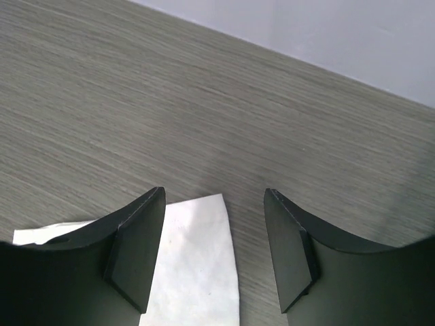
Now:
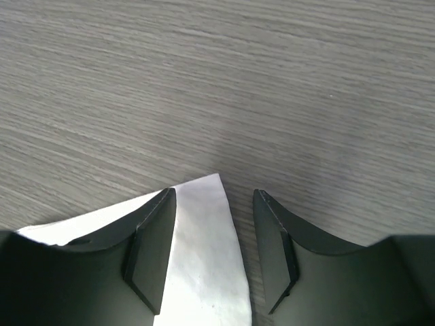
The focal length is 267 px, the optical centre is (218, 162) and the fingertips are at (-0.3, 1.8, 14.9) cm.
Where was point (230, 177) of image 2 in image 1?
[229, 197]
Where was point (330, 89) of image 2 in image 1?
[303, 144]
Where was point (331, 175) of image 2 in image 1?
[300, 203]
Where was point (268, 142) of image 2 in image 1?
[258, 176]
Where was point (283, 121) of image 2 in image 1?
[269, 161]
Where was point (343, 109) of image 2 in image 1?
[311, 158]
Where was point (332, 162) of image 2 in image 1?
[301, 194]
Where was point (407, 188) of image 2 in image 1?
[348, 216]
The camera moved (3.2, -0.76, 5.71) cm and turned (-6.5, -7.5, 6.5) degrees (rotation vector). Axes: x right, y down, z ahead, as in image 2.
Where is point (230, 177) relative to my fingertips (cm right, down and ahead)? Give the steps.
In image 1: (229, 197)
Lens distortion: small
With the camera's turn undone = (229, 197) rotated by (6.5, 7.5, -6.5) degrees = (266, 163)
Parallax in x = 266 - 230 = 36 px
Pixels from centre = 266 - 218 = 48 px
Depth = (focal length * move right - pixels from centre * move ahead) / parallax = (267 * 3.2 - 48 * 5.71) / 36 = (854.4 - 274.08) / 36 = 580.32 / 36 = 16.1 cm
Right of the camera = (x - centre x) * depth / focal length = (230 - 218) * 16.1 / 267 = 0.7 cm
Down from the camera = (y - centre y) * depth / focal length = (177 - 162) * 16.1 / 267 = 0.9 cm
From the fingertips = (right, down, depth) - fingertips = (0.7, 0.9, 16.1) - (-0.3, 1.8, 14.9) = (1.0, -0.9, 1.2) cm
Is that point where the fingertips would close? maybe
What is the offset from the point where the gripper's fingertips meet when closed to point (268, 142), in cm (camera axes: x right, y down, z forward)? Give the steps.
In image 1: (258, 176)
Lens distortion: small
With the camera's turn undone = (258, 176) rotated by (6.5, 7.5, -6.5) degrees = (294, 139)
Parallax in x = 294 - 268 = 26 px
Pixels from centre = 294 - 218 = 76 px
Depth = (focal length * move right - pixels from centre * move ahead) / parallax = (267 * 3.2 - 76 * 5.71) / 26 = (854.4 - 433.96) / 26 = 420.44 / 26 = 16.2 cm
Right of the camera = (x - centre x) * depth / focal length = (268 - 218) * 16.2 / 267 = 3.0 cm
Down from the camera = (y - centre y) * depth / focal length = (142 - 162) * 16.2 / 267 = -1.2 cm
From the fingertips = (right, down, depth) - fingertips = (3.0, -1.2, 16.2) - (-0.3, 1.8, 14.9) = (3.3, -3.0, 1.3) cm
Is that point where the fingertips would close? no
